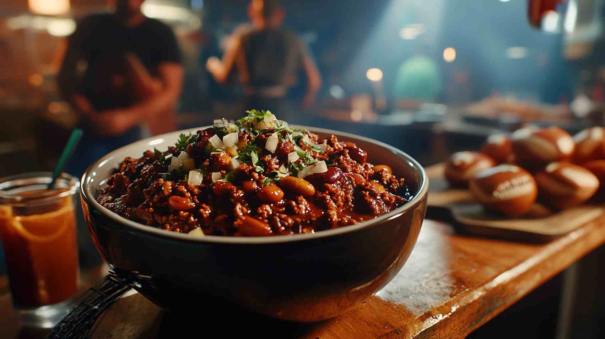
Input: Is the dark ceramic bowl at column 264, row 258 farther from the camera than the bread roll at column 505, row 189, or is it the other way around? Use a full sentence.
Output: Of the dark ceramic bowl at column 264, row 258 and the bread roll at column 505, row 189, the one sitting further away is the bread roll.
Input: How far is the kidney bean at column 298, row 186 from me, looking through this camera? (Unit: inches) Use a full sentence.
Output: The kidney bean at column 298, row 186 appears at a camera distance of 12.2in.
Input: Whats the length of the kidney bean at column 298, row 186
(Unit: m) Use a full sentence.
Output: The overall length of the kidney bean at column 298, row 186 works out to 0.022m.
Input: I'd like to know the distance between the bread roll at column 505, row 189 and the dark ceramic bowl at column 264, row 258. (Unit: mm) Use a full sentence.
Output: Going straight from the bread roll at column 505, row 189 to the dark ceramic bowl at column 264, row 258 covers 335mm.
